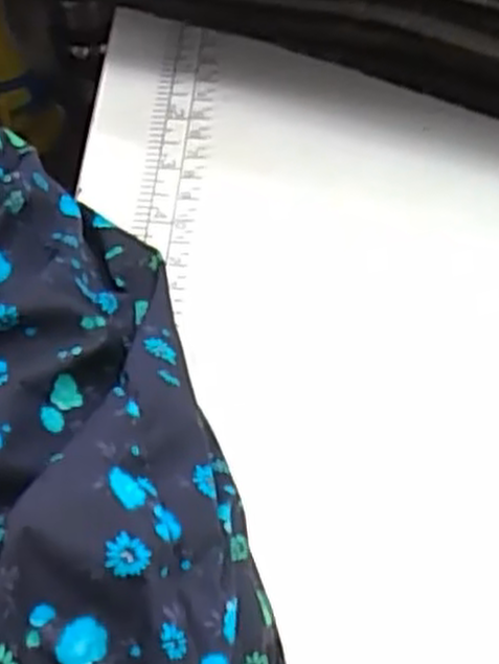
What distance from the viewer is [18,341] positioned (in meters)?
0.212

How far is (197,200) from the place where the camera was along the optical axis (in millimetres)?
324

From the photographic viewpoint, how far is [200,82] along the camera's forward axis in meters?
0.352

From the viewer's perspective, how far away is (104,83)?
14.02 inches

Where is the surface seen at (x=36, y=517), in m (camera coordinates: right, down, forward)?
(-0.041, 0.036, 0.159)

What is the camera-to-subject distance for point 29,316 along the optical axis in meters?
0.213

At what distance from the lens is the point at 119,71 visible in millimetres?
358

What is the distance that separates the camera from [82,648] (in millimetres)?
159

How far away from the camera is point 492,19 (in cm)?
29.8

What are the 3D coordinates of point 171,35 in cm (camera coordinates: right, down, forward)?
(-3.2, -12.3, 35.9)

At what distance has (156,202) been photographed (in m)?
0.320

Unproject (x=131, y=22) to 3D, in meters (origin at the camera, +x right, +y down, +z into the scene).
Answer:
(-0.049, -0.127, 0.358)
